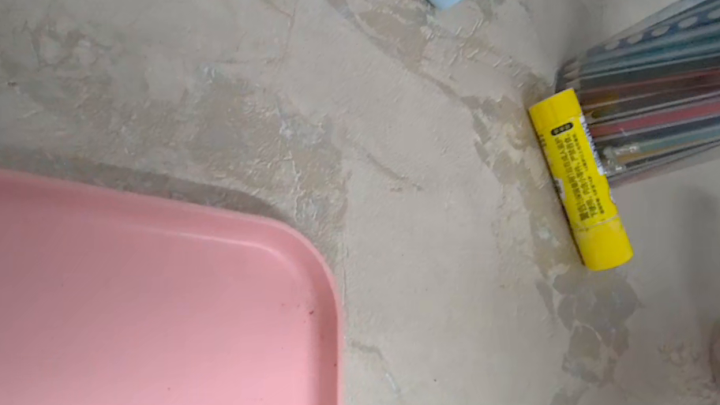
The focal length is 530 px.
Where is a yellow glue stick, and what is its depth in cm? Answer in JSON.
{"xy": [580, 180], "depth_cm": 29.4}
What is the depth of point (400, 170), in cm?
25.1
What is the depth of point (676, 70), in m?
0.271
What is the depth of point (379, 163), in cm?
24.5
